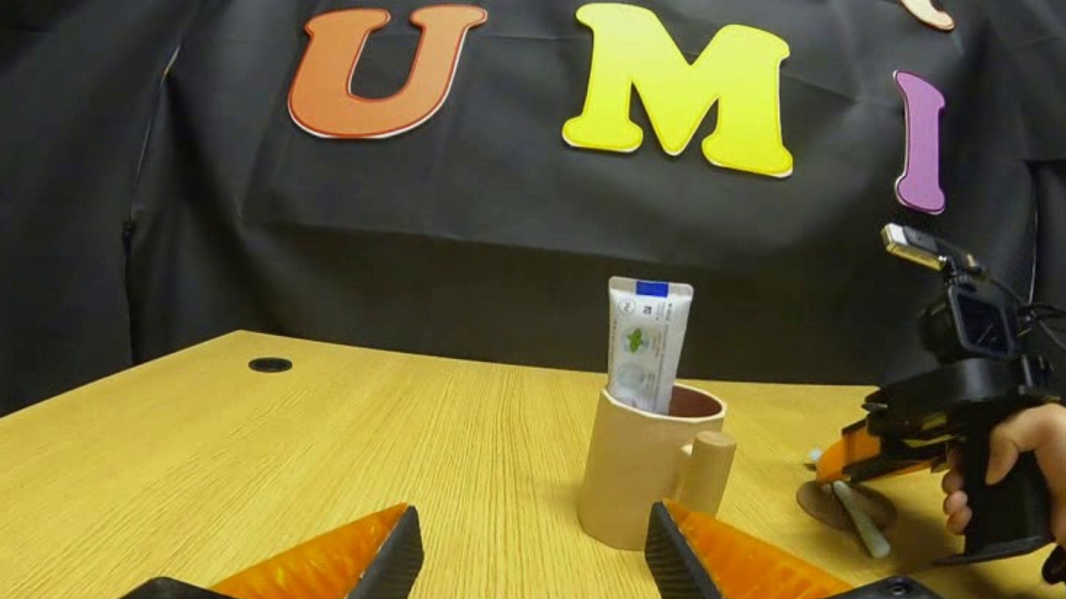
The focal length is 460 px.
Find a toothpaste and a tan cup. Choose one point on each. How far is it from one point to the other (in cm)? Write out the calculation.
Toothpaste: pixel (647, 304), depth ≈ 23.5 cm
Tan cup: pixel (660, 457), depth ≈ 23.0 cm
Offset in the image plane ≈ 9.1 cm
Depth offset = 23.5 - 23.0 = 0.5 cm
Distance = sqrt(offset in the image plane^2 + depth offset^2) = sqrt(9.1^2 + 0.5^2) = 9.1 cm
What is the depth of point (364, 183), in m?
0.56
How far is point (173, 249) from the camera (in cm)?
54.3
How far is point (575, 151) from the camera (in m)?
0.57
